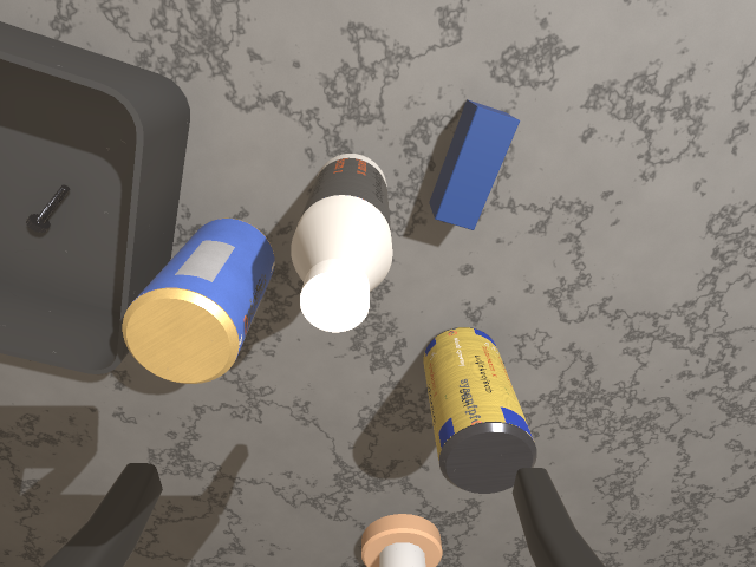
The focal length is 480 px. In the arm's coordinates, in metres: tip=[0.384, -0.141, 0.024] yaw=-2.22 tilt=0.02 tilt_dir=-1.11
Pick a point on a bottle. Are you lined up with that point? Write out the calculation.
Bottle: pixel (343, 242)
Going straight down, the gripper lands at: (350, 321)
Error right in the picture ≈ -0.004 m
Error up in the picture ≈ 0.026 m
Picture right, in the arm's axes = (cos(yaw), sin(yaw)) = (cos(-2.22), sin(-2.22)) = (-0.605, -0.797)
Picture up, in the arm's axes = (-sin(yaw), cos(yaw)) = (0.797, -0.605)
Move = error right × picture right + error up × picture up = -0.004 × (-0.605, -0.797) + 0.026 × (0.797, -0.605) = (0.023, -0.013) m
Target = tip + move = (0.384, -0.141) + (0.023, -0.013) = (0.407, -0.154) m
Length of the move = √(0.023² + (-0.013)²) = 0.026 m
Lined up (within 0.02 m)? 0.026 ≥ 0.02, so no
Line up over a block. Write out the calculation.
Block: pixel (471, 164)
Going straight down, the gripper lands at: (350, 321)
Error right in the picture ≈ 0.073 m
Error up in the picture ≈ 0.038 m
Picture right, in the arm's axes = (cos(yaw), sin(yaw)) = (cos(-2.22), sin(-2.22)) = (-0.605, -0.797)
Picture up, in the arm's axes = (-sin(yaw), cos(yaw)) = (0.797, -0.605)
Move = error right × picture right + error up × picture up = 0.073 × (-0.605, -0.797) + 0.038 × (0.797, -0.605) = (-0.014, -0.081) m
Target = tip + move = (0.384, -0.141) + (-0.014, -0.081) = (0.370, -0.222) m
Length of the move = √((-0.014)² + (-0.081)²) = 0.082 m
Lined up before the move (within 0.02 m)? 0.082 ≥ 0.02, so no
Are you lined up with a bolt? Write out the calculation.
Bolt: pixel (41, 217)
Going straight down, the gripper lands at: (350, 321)
Error right in the picture ≈ -0.234 m
Error up in the picture ≈ -0.012 m (as if seen from straight overhead; perspective puts the point's pixel above the landing spot)
Picture right, in the arm's axes = (cos(yaw), sin(yaw)) = (cos(-2.22), sin(-2.22)) = (-0.605, -0.797)
Picture up, in the arm's axes = (-sin(yaw), cos(yaw)) = (0.797, -0.605)
Move = error right × picture right + error up × picture up = -0.234 × (-0.605, -0.797) + (-0.012) × (0.797, -0.605) = (0.132, 0.194) m
Target = tip + move = (0.384, -0.141) + (0.132, 0.194) = (0.516, 0.053) m
Length of the move = √(0.132² + 0.194²) = 0.235 m
Lined up (within 0.02 m)? 0.235 ≥ 0.02, so no
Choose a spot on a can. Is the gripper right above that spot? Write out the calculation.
Can: pixel (201, 304)
Going straight down, the gripper lands at: (350, 321)
Error right in the picture ≈ -0.084 m
Error up in the picture ≈ -0.021 m (as if seen from straight overhead; perspective puts the point's pixel above the landing spot)
Picture right, in the arm's axes = (cos(yaw), sin(yaw)) = (cos(-2.22), sin(-2.22)) = (-0.605, -0.797)
Picture up, in the arm's axes = (-sin(yaw), cos(yaw)) = (0.797, -0.605)
Move = error right × picture right + error up × picture up = -0.084 × (-0.605, -0.797) + (-0.021) × (0.797, -0.605) = (0.034, 0.080) m
Target = tip + move = (0.384, -0.141) + (0.034, 0.080) = (0.418, -0.061) m
Length of the move = √(0.034² + 0.080²) = 0.087 m
Lined up (within 0.02 m)? 0.087 ≥ 0.02, so no
